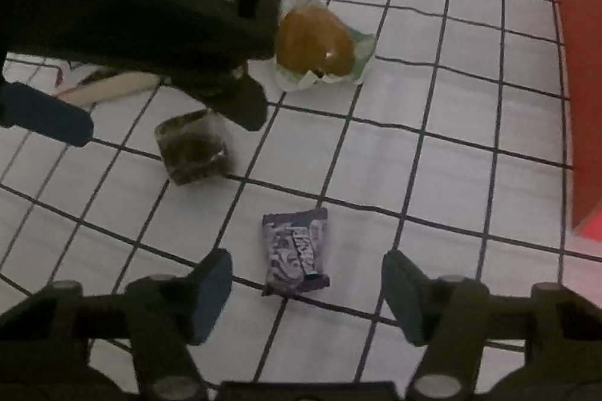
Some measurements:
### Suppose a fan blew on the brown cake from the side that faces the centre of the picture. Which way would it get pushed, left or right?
left

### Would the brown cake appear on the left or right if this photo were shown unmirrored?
left

